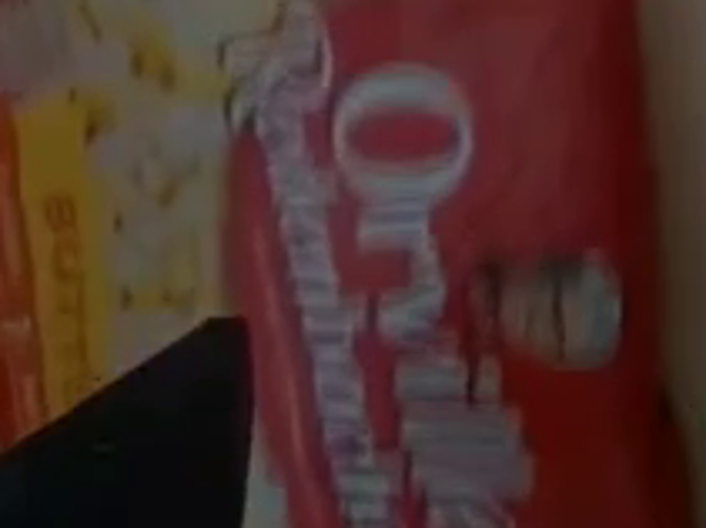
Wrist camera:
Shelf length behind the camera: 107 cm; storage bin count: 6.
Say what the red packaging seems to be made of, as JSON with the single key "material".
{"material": "plastic"}
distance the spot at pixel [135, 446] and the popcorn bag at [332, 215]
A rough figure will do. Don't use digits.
fifty-seven millimetres
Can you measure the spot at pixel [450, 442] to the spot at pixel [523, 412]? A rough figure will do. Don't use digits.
ten millimetres
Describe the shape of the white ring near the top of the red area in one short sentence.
The white ring is oval.
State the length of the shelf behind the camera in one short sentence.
The shelf behind the camera is 107 cm long.
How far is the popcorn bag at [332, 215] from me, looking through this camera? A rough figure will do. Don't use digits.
one hundred thirty-one millimetres
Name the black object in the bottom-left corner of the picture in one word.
Gripper
